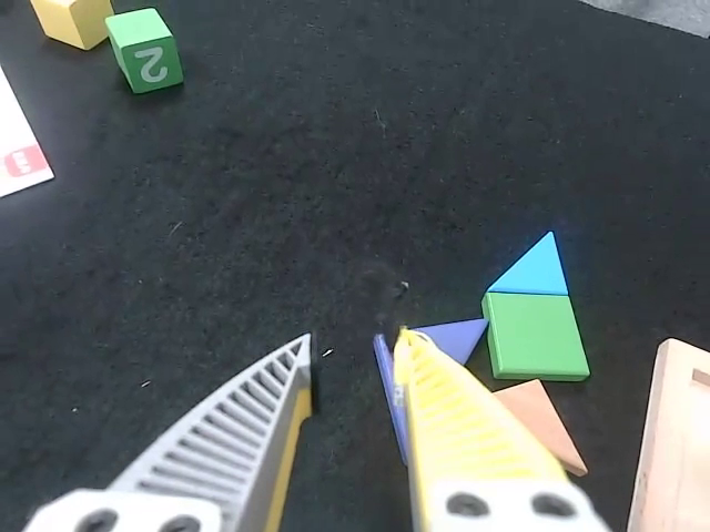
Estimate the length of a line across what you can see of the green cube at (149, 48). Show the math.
Physical size ≈ 3.0 cm
Edges: (116, 58), (175, 42)
Size in the image = √((175 - 116)² + (58 - 42)²) = 61 px
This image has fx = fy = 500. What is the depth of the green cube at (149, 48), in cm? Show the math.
Distance = focal length × physical size / size in the image = 500 × 3.0 / 61 = 24.6 cm
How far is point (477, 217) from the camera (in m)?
0.234
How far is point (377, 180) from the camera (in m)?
0.243
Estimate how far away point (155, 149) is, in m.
0.245
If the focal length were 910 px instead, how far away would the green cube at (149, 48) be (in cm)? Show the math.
Distance = focal length × physical size / size in the image = 910 × 3.0 / 61 = 44.8 cm
